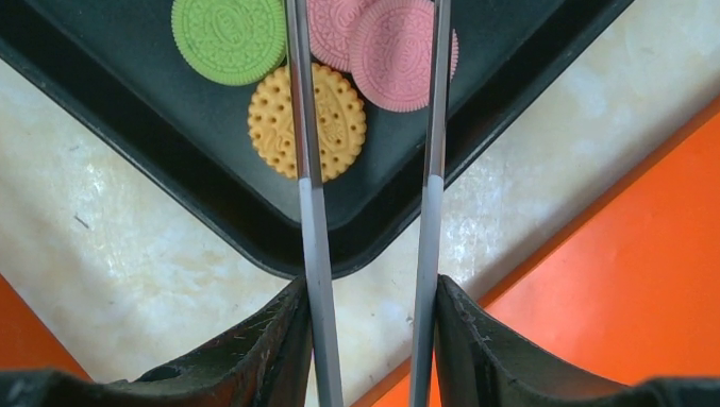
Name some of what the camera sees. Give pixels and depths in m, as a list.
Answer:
- pink cookies (404, 51): 0.183 m

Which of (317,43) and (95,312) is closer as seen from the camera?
(317,43)

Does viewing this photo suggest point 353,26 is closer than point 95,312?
Yes

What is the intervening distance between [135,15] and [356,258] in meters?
0.132

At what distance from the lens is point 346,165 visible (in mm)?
196

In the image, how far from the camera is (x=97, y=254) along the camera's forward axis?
21.5cm

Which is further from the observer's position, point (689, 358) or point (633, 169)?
point (689, 358)

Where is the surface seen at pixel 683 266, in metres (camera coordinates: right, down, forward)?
(0.161, 0.031, 0.217)

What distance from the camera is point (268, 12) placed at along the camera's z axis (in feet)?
0.600

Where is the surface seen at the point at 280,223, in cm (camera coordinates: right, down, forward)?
(-3.5, 0.9, 20.8)

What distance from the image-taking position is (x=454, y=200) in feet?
0.690

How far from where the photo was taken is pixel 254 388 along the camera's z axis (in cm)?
6.7

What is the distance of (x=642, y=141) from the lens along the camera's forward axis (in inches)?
8.04

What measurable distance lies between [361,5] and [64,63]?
0.380 feet

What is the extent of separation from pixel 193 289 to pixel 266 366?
150mm

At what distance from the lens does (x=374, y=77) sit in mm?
184

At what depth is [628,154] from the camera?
0.206m

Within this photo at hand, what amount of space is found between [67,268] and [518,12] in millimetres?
230
